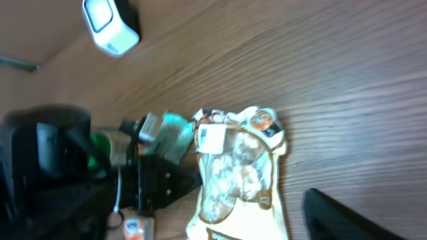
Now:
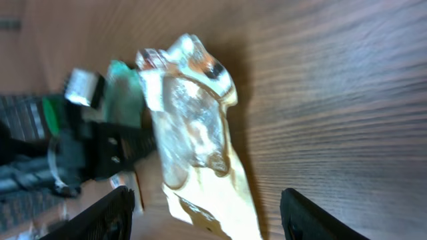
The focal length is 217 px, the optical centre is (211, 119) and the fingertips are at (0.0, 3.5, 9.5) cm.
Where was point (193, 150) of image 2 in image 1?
[241, 187]
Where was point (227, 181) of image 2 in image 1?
[270, 212]
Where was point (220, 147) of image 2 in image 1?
[265, 186]
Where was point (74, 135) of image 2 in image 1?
[150, 165]
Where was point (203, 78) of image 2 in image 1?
[260, 134]
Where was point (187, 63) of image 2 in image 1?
[249, 122]
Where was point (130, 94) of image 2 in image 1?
[180, 138]
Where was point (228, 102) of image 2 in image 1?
[275, 153]
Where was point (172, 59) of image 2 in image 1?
[235, 118]
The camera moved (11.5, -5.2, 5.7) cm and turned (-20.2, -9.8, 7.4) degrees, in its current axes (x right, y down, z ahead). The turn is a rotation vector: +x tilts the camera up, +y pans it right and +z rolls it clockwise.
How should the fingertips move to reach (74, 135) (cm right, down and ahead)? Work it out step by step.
Match in image 1: (150, 165)
Lens distortion: small
With the camera's turn undone = (150, 165) rotated by (20.2, 9.8, -7.4) degrees = (191, 92)
Shift in x = 191 - 74 = 117 px
Pixels from centre = 191 - 211 = -20 px
Depth = (focal length * move right - pixels from centre * move ahead) / shift = (217 * 11.5 - (-20) * 5.7) / 117 = (2495.5 - (-114)) / 117 = 2609.5 / 117 = 22.3 cm
Right of the camera = (x - centre x) * depth / focal length = (74 - 211) * 22.3 / 217 = -14.1 cm
Down from the camera = (y - centre y) * depth / focal length = (135 - 119) * 22.3 / 217 = 1.6 cm
From the fingertips = (right, down, depth) - fingertips = (-14.1, 1.6, 22.3) - (0.0, 3.5, 9.5) = (-14.1, -1.9, 12.8) cm
Between the fingers? no
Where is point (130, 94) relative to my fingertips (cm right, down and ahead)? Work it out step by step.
Match in image 1: (180, 138)
Lens distortion: small
With the camera's turn undone = (180, 138) rotated by (20.2, 9.8, -7.4) degrees = (215, 62)
Shift in x = 215 - 130 = 85 px
Pixels from centre = 215 - 211 = 4 px
Depth = (focal length * move right - pixels from centre * move ahead) / shift = (217 * 11.5 - 4 * 5.7) / 85 = (2495.5 - 22.8) / 85 = 2472.7 / 85 = 29.1 cm
Right of the camera = (x - centre x) * depth / focal length = (130 - 211) * 29.1 / 217 = -10.9 cm
Down from the camera = (y - centre y) * depth / focal length = (94 - 119) * 29.1 / 217 = -3.4 cm
From the fingertips = (right, down, depth) - fingertips = (-10.9, -3.4, 29.1) - (0.0, 3.5, 9.5) = (-10.9, -6.9, 19.6) cm
Between the fingers? no
